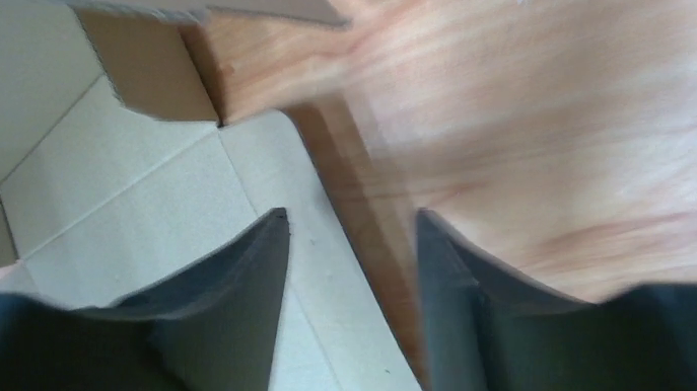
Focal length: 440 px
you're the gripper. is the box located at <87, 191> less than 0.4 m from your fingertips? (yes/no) yes
